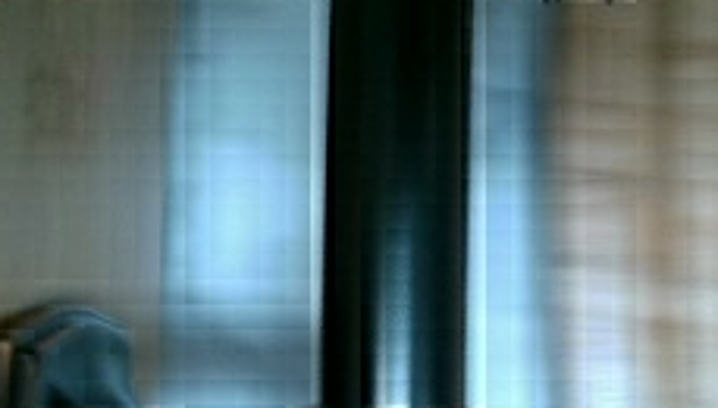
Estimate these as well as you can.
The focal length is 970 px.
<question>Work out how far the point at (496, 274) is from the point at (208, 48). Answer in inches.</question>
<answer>Around 3.2 inches.</answer>
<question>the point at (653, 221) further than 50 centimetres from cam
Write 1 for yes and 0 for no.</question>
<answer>0</answer>
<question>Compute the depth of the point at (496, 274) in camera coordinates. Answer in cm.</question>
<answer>The point at (496, 274) sits about 20.9 centimetres away.</answer>
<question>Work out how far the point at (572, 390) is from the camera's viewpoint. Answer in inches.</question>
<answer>8.1 inches, roughly.</answer>
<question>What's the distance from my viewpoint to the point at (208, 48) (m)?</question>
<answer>Looks like 0.216 metres.</answer>
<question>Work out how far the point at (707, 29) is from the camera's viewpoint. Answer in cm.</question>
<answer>I'd estimate 20.4 centimetres.</answer>
